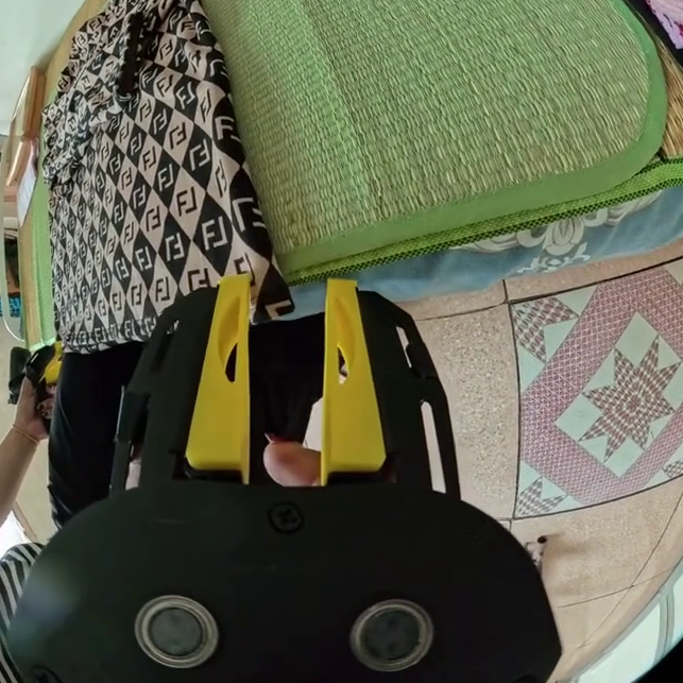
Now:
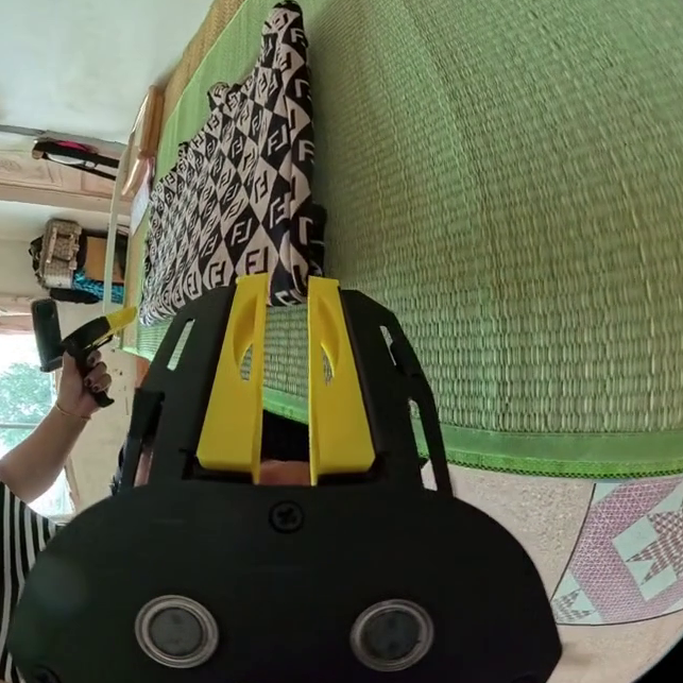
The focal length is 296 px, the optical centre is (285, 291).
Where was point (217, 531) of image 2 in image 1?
on the gripper
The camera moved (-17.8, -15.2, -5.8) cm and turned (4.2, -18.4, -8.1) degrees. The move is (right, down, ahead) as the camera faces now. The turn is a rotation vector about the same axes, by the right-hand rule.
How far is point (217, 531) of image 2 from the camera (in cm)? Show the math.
In image 1: it moves with the camera, so can't triangulate
Depth ≈ 4.2 cm
